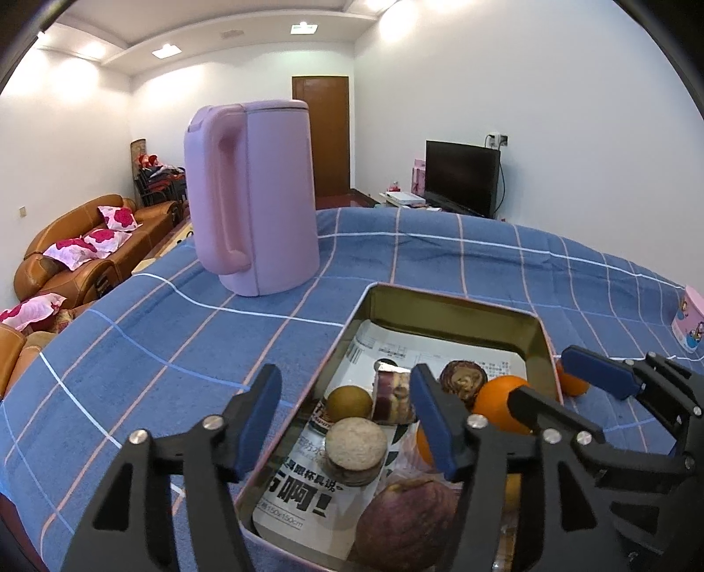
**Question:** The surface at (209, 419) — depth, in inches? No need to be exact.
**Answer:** The depth is 3 in.

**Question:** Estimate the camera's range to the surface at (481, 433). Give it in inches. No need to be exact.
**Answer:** About 3 in.

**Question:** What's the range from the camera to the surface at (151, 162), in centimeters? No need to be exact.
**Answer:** 270 cm, roughly.

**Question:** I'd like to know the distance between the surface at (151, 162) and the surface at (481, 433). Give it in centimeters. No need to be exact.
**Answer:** It comes to 431 cm.

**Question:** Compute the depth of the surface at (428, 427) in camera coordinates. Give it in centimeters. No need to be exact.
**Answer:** 9 cm, roughly.

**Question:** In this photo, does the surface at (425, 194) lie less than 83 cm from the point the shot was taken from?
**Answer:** No.

